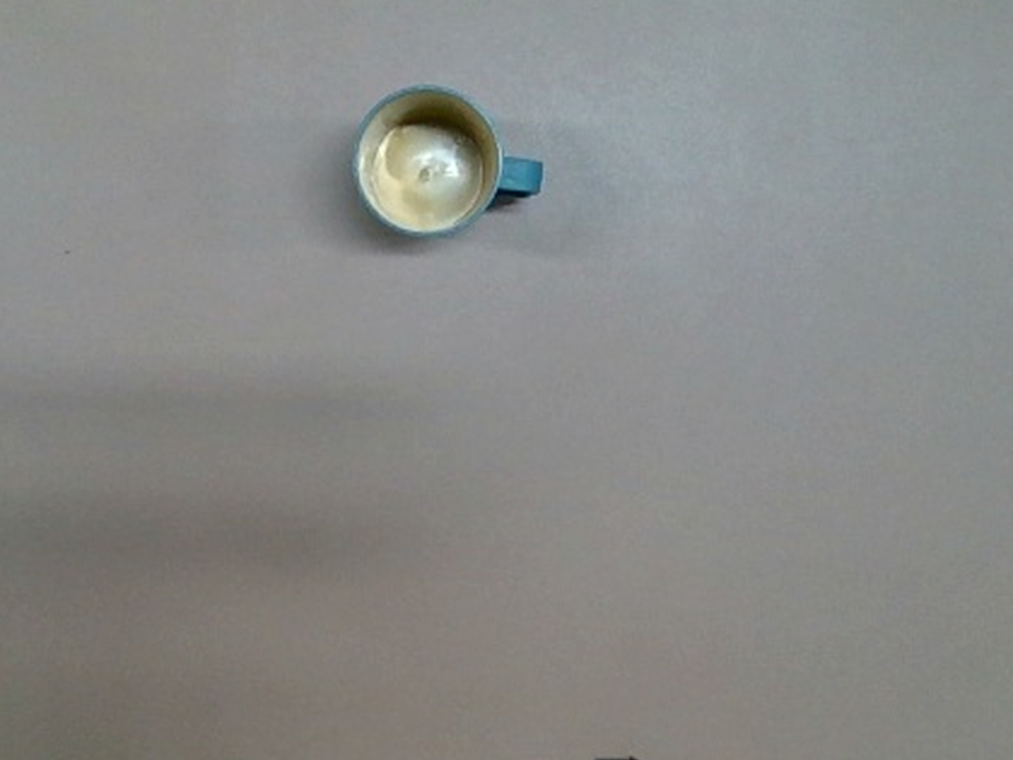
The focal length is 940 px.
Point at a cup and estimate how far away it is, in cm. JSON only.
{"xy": [430, 165], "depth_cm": 59.4}
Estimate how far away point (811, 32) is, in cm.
58.1
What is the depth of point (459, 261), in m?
0.622
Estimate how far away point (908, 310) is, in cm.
61.0
